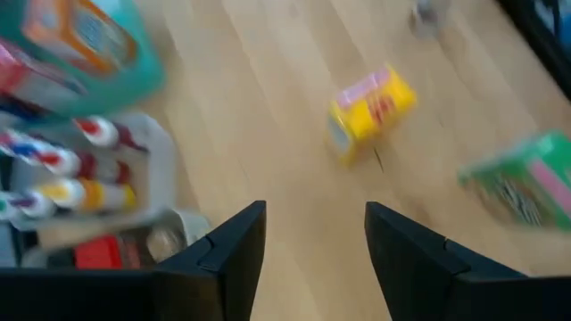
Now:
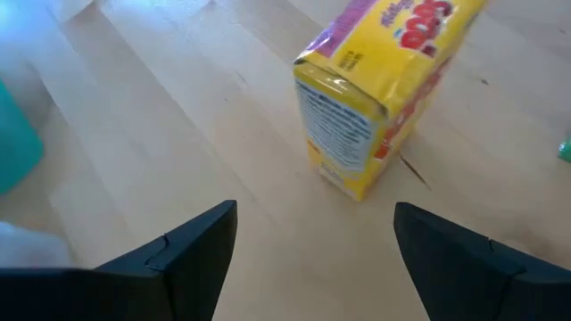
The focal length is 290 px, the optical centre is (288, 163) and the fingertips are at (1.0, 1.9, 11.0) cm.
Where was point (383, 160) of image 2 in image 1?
[359, 151]
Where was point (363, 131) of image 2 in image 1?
[347, 142]
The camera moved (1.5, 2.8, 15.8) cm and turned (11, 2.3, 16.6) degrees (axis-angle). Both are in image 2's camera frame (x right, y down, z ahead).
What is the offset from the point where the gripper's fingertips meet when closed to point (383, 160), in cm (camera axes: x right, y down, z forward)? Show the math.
Same point in image 1: (359, 151)
Lens distortion: small
With the camera's turn undone = (359, 151) rotated by (-11, -2.3, -16.6) degrees = (349, 188)
Parallax in x = 349 - 383 = -34 px
Pixels from centre = 349 - 288 = 61 px
Depth = (focal length · move right - pixels from centre · move ahead) / parallax = (290 · 1.5 - 61 · 15.8) / (-34) = (435 - 963.8) / (-34) = -528.8 / (-34) = 15.6 cm
Right of the camera = (x - centre x) · depth / focal length = (383 - 288) · 15.6 / 290 = 5.1 cm
Down from the camera = (y - centre y) · depth / focal length = (160 - 163) · 15.6 / 290 = -0.2 cm
Offset = (right, down, depth) - fingertips = (5.1, -0.2, 15.6) - (1.0, 1.9, 11.0) = (4.1, -2.1, 4.6) cm
Would the fingertips close on that exact spot? no
